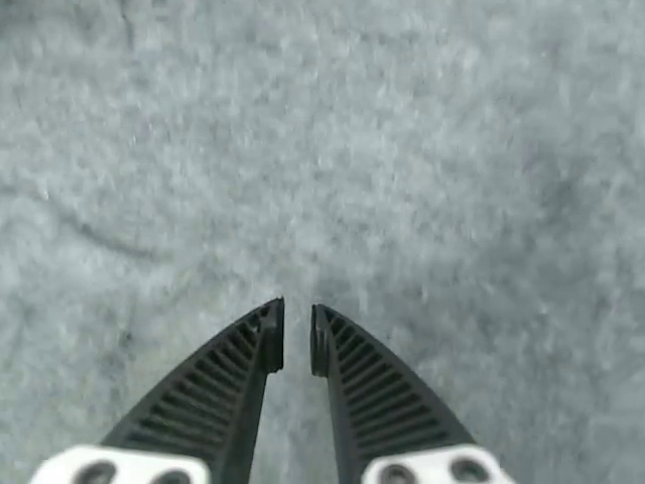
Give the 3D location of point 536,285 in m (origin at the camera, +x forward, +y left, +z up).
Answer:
(0.169, -0.076, -0.016)

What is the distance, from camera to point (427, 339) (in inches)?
6.39

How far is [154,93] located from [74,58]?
35 millimetres

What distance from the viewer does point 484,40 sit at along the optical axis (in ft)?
0.632

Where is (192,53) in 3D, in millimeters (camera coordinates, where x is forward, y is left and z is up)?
(184, 56, 76)

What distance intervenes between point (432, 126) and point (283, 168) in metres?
0.062

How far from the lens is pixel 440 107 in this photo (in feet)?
0.604

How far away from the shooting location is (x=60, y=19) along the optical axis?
0.183 meters

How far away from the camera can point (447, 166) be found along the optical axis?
0.178 metres

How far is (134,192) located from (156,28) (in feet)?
0.230

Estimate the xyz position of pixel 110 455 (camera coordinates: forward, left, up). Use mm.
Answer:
(76, 37, -35)

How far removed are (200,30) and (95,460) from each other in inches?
6.57

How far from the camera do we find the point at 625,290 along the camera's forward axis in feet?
0.561

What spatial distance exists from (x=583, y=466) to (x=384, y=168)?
0.126 metres

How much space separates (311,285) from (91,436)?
0.087m

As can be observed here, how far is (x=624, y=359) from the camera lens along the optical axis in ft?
0.542

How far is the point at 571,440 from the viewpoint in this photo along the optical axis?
0.157m

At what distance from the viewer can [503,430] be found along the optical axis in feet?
0.513
